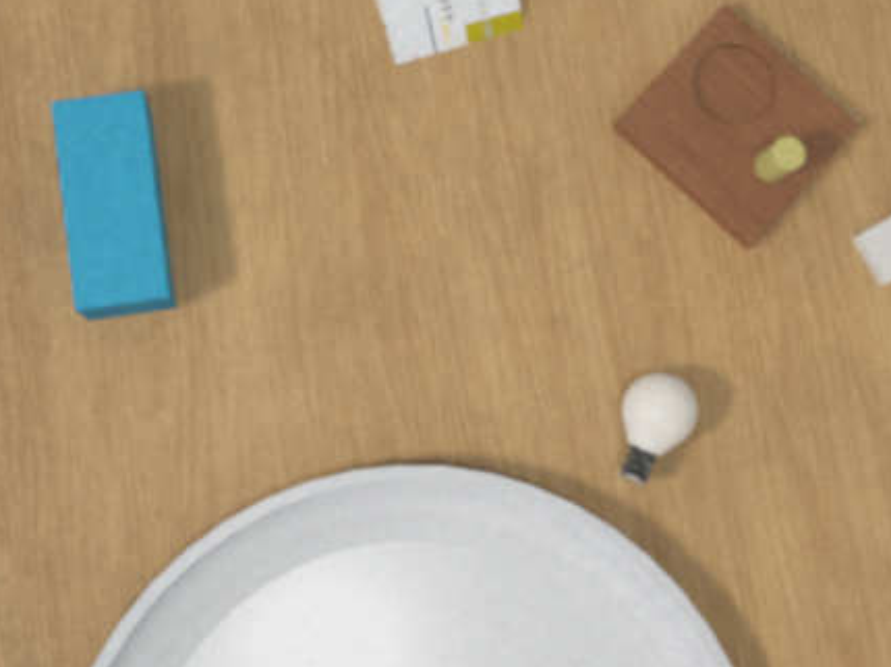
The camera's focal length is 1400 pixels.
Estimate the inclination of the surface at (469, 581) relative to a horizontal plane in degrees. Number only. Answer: 0
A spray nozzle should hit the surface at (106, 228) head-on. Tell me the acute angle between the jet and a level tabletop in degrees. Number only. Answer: 90
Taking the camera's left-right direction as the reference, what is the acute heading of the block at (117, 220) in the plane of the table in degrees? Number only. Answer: 81
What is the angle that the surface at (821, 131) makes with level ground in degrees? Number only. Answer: 0
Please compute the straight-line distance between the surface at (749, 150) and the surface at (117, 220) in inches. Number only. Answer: 10
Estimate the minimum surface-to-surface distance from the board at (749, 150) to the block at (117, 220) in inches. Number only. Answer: 7
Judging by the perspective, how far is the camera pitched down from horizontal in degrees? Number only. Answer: 82
